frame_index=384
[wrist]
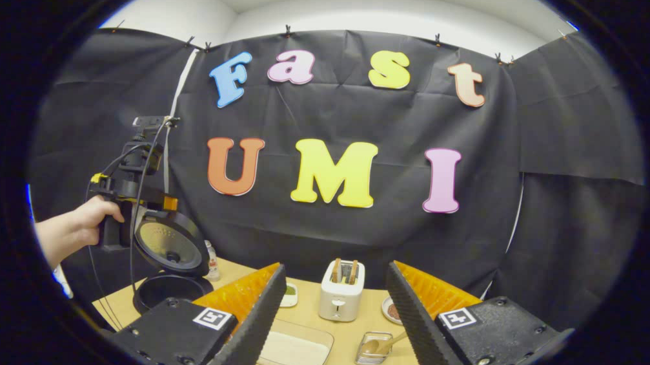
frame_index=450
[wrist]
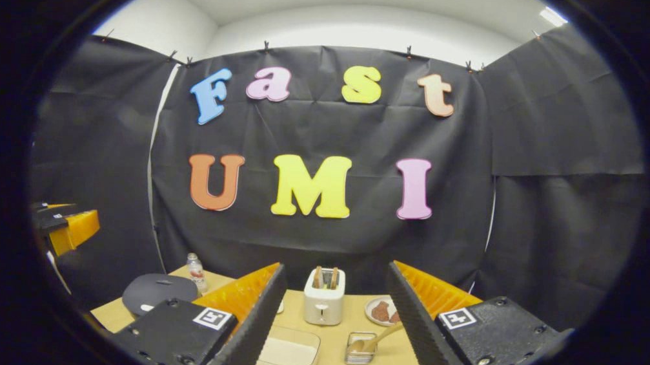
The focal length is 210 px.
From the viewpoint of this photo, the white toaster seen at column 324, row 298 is 20.9 inches away.
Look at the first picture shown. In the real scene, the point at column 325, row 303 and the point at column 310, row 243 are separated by 15.0 inches, point to point.
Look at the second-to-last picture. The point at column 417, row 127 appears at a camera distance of 32.1 inches.
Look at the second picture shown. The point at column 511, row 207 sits 26.0 inches from the camera.
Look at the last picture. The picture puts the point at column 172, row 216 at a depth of 34.1 inches.
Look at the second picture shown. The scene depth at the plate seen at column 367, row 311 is 23.8 inches.
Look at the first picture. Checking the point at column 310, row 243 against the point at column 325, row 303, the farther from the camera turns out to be the point at column 310, row 243.
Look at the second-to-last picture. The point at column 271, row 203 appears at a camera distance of 36.0 inches.
